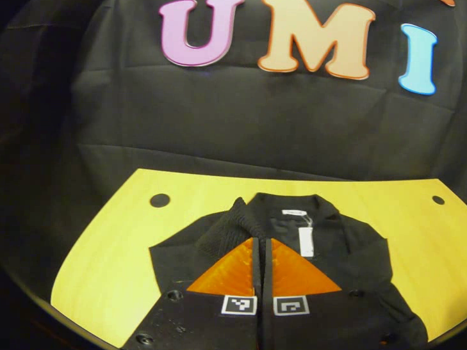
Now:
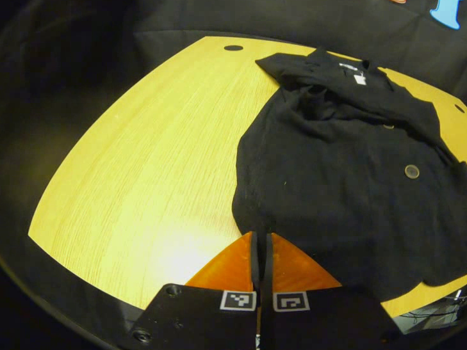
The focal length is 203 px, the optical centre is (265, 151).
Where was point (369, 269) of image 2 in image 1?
out of view
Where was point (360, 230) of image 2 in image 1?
out of view
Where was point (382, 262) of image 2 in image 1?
out of view
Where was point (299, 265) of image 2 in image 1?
on the gripper
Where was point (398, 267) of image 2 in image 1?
out of view
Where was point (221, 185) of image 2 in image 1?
out of view
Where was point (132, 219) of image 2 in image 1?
out of view
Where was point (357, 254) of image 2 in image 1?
out of view
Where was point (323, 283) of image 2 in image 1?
on the gripper
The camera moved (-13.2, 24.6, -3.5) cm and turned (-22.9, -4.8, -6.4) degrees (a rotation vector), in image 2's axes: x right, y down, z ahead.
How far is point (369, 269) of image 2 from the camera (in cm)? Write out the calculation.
In image 1: out of view, so can't triangulate
Estimated depth ≈ 13.2 cm
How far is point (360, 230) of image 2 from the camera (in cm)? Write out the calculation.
In image 1: out of view, so can't triangulate
Estimated depth ≈ 16.0 cm
